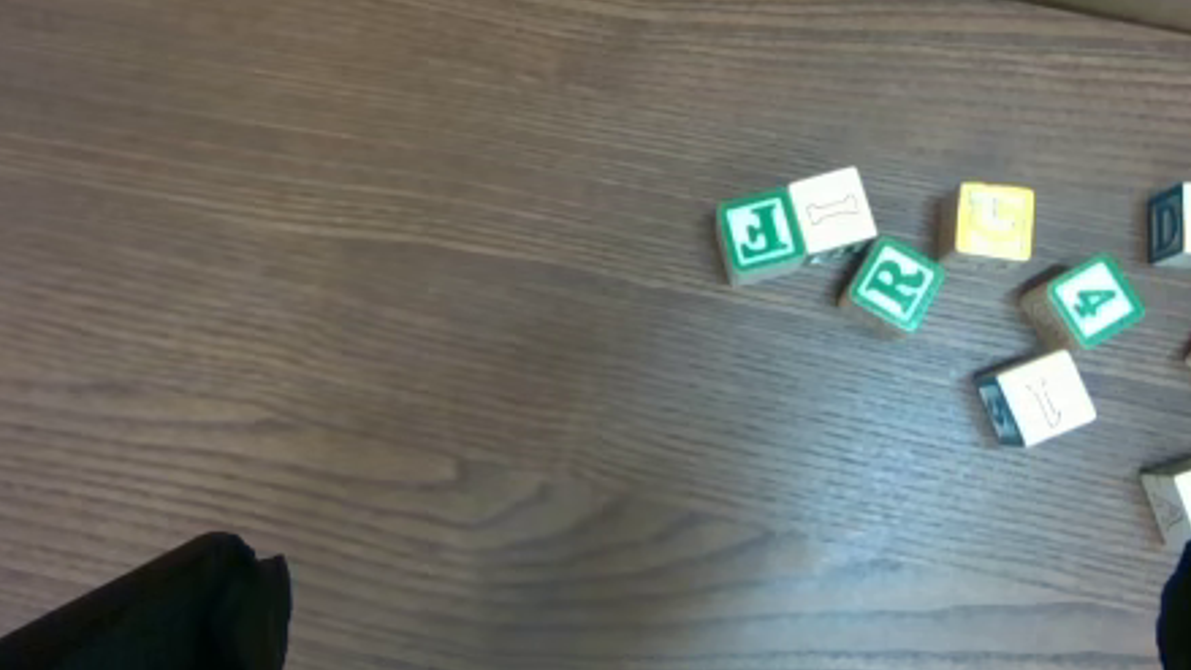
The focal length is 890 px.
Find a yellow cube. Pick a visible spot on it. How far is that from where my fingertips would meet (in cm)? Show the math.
Where the fingertips would meet: pixel (683, 587), depth ≈ 9.5 cm
Yellow cube: pixel (988, 210), depth ≈ 35.6 cm
Ahead = object depth − fingertip depth = 35.6 − 9.5 = 26.1 cm
Right of the fingertips ≈ 12.1 cm
Down from the fingertips ≈ -6.0 cm
Total distance = √(ahead² + right² + down²) = √(26.1² + 12.1² + (-6.0)²) = 29.4 cm
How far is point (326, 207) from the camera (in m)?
0.39
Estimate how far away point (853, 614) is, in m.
0.36
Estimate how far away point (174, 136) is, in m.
0.40
